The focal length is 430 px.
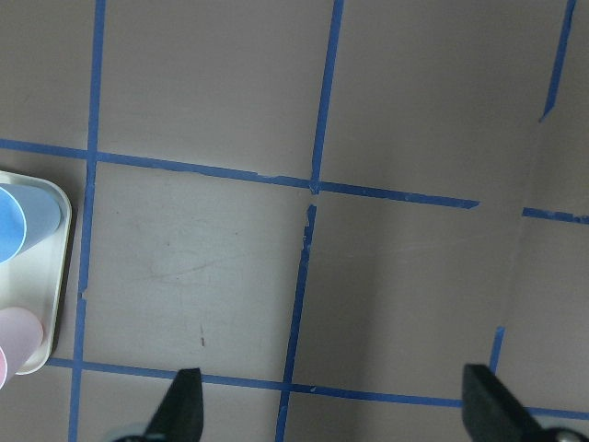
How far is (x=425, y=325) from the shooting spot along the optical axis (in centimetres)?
49.8

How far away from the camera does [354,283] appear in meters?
0.486

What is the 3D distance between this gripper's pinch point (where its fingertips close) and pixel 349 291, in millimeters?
331

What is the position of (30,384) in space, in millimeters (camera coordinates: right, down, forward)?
(-307, 186, 490)

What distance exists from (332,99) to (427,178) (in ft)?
0.442

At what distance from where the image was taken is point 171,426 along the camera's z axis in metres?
0.112

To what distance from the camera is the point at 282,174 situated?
46.4cm

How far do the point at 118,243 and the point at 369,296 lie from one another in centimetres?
28.7

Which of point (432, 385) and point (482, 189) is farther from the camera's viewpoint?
point (432, 385)

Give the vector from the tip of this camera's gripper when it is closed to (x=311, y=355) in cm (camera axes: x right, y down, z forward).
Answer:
(0.4, 9.8, 33.7)

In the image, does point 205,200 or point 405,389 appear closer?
point 205,200

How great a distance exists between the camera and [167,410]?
0.389 feet

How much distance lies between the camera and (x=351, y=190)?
1.540ft

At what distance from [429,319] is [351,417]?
0.151m

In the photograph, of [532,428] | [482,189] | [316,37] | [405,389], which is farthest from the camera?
[405,389]

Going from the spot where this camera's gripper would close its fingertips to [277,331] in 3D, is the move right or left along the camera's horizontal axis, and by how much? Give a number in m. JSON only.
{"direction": "left", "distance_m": 0.035}

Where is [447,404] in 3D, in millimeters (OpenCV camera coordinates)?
(182, 220, 514)

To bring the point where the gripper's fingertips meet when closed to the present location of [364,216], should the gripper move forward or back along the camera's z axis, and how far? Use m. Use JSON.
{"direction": "forward", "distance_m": 0.315}

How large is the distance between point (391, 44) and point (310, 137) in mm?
128

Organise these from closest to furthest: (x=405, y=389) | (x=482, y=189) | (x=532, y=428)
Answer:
(x=532, y=428) < (x=482, y=189) < (x=405, y=389)

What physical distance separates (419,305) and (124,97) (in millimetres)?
396

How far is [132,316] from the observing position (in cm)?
48.2

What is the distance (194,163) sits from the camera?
45.9 cm

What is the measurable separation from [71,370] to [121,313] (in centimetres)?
9.2

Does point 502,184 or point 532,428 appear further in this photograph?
point 502,184

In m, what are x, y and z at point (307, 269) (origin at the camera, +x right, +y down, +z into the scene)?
(0.012, 0.053, 0.481)

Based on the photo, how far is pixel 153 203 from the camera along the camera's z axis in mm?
464
